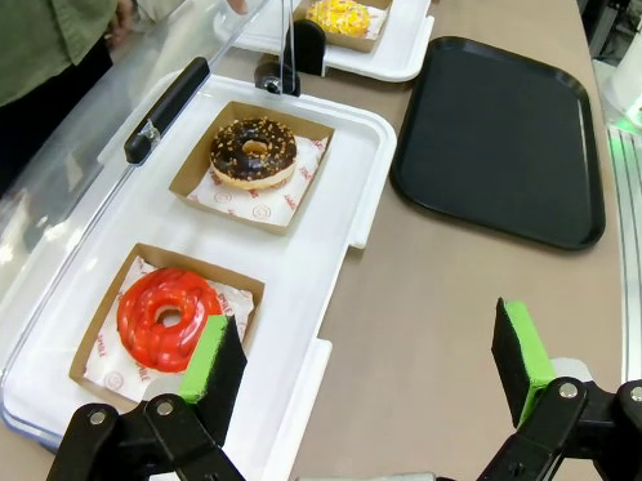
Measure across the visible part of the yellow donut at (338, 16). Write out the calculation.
Real span ≈ 9.0 cm
Opposite edges: (308, 11), (368, 20)
Span in pixels = √((368 - 308)² + (20 - 11)²) = 61 px
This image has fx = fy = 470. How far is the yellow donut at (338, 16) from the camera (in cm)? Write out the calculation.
Distance from the camera = focal length · real span / span in pixels = 470 · 9.0 / 61 = 69.3 cm
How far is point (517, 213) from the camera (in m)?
0.501
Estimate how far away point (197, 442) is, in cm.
8.0
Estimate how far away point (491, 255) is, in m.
0.464
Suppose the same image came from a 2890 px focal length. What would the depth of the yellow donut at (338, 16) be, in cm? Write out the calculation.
Distance from the camera = focal length · real span / span in pixels = 2890 · 9.0 / 61 = 426.4 cm
